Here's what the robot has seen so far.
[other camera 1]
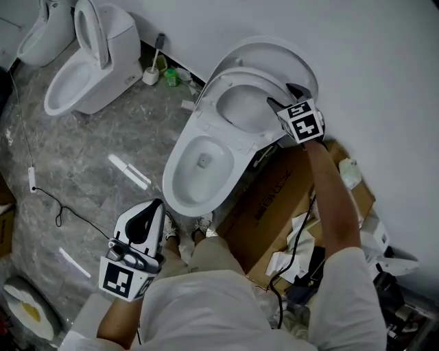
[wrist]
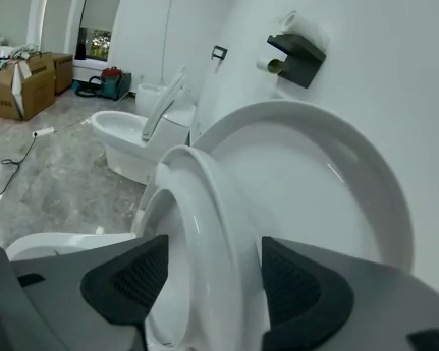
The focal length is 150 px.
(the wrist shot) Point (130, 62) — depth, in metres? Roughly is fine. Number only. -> 1.81
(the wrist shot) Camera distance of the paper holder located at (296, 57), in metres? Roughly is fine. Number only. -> 0.35
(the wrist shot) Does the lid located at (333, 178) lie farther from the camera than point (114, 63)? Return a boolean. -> False
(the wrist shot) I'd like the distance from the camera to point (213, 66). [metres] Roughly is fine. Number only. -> 1.47
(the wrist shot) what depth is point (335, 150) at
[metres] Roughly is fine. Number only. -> 0.12
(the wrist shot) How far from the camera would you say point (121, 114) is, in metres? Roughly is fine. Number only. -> 1.02
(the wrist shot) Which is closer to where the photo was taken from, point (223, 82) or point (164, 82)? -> point (223, 82)
